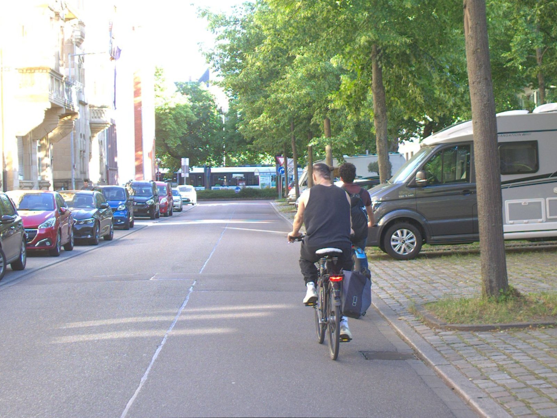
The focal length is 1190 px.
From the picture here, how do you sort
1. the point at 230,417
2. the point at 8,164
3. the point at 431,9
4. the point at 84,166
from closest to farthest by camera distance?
the point at 230,417 < the point at 431,9 < the point at 8,164 < the point at 84,166

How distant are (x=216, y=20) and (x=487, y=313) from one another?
26.5m

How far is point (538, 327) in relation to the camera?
1196 cm

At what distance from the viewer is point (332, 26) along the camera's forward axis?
1073 inches

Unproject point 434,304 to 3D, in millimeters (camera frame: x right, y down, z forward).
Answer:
(1901, 1152, 14578)

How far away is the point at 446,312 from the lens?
13119mm

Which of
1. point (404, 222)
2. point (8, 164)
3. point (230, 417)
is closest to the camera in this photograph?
point (230, 417)

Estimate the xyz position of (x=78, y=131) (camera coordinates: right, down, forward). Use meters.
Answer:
(-7.68, -2.96, 45.67)

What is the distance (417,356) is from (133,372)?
2774 millimetres

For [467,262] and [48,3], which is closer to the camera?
[467,262]

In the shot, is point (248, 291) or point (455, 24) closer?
point (248, 291)

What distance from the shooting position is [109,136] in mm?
61026

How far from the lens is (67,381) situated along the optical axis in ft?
31.0

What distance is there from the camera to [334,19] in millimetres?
26920

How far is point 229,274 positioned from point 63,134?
27.3 metres

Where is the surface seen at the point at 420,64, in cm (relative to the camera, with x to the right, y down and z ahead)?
(307, -309, 2582)

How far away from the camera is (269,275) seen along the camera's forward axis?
63.6ft

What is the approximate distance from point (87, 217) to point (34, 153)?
423 inches

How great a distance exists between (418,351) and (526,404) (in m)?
3.06

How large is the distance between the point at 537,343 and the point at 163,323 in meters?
4.19

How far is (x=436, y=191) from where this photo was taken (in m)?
22.1

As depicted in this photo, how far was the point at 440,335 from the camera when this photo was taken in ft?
39.6

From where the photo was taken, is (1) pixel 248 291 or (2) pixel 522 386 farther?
(1) pixel 248 291
